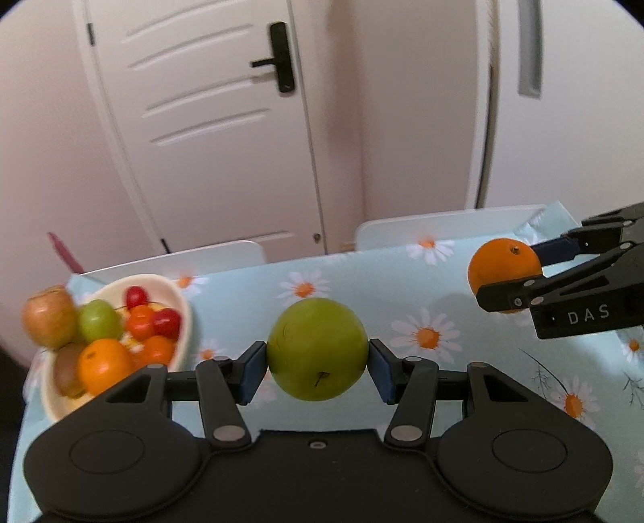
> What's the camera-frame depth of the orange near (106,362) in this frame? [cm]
20.1 centimeters
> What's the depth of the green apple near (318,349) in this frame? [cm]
12.3 centimeters
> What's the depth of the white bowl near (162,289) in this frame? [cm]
29.8 centimeters
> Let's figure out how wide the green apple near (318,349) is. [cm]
4.6 centimeters
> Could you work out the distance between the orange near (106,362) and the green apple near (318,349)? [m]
0.200 meters
